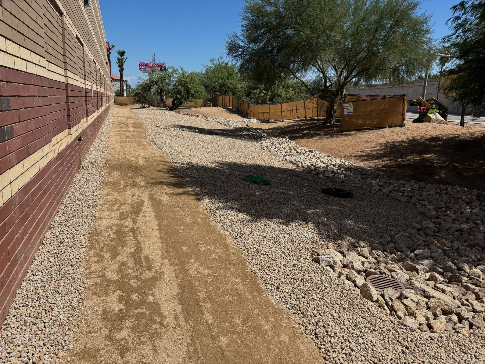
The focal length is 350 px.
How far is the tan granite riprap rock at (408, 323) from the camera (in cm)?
408.6
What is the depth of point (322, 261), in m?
5.336
